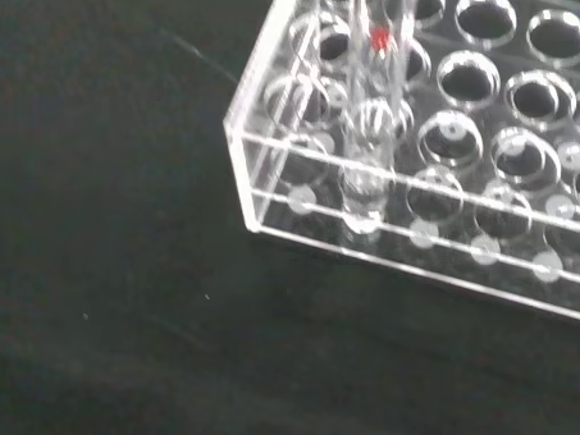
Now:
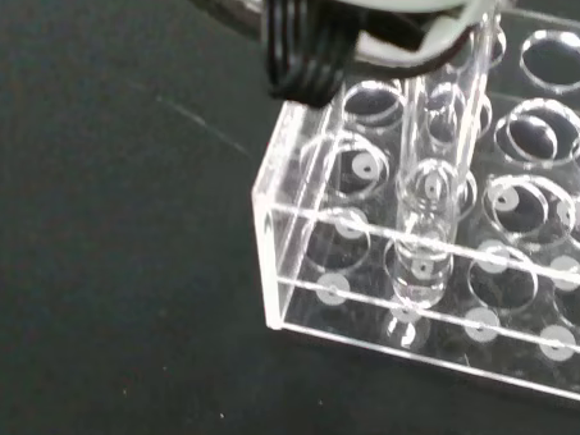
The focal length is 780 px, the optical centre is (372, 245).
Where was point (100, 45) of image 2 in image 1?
out of view
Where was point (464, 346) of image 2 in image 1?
[408, 250]
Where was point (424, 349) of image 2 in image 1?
[376, 252]
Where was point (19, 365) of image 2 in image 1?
[44, 249]
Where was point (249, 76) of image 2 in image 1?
[241, 12]
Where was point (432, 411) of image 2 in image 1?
[379, 301]
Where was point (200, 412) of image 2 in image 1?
[190, 293]
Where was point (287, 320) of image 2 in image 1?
[264, 224]
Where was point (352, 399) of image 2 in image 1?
[314, 289]
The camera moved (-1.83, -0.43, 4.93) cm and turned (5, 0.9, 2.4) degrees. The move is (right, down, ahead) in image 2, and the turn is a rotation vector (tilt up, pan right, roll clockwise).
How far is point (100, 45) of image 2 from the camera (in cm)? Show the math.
Match in image 1: out of view, so can't triangulate
Estimated depth ≈ 29.4 cm
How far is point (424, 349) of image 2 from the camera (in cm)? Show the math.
Match in image 1: (376, 252)
Lens distortion: small
Without the rotation = (376, 252) rotated by (-5, -0.9, -2.4) degrees = (365, 320)
Shift in x = 365 - 424 = -59 px
Pixels from centre = 365 - 372 = -7 px
Depth = (focal length × move right - pixels from centre × move ahead) / shift = (780 × (-1.83) - (-7) × 4.93) / (-59) = (-1427.4 - (-34.51)) / (-59) = -1392.89 / (-59) = 23.6 cm
